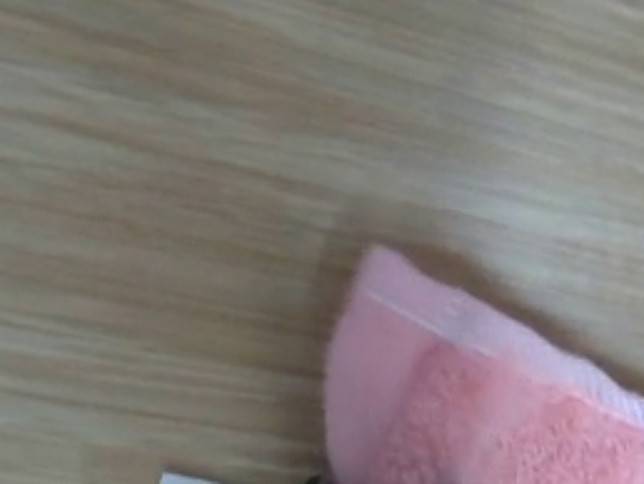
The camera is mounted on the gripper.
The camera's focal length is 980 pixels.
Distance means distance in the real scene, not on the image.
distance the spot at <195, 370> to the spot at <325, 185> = 3 centimetres
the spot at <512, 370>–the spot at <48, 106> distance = 7 centimetres
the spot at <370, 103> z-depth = 13 centimetres
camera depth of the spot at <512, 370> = 14 centimetres
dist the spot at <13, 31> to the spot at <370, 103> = 4 centimetres
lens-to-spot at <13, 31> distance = 12 centimetres
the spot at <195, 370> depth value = 14 centimetres
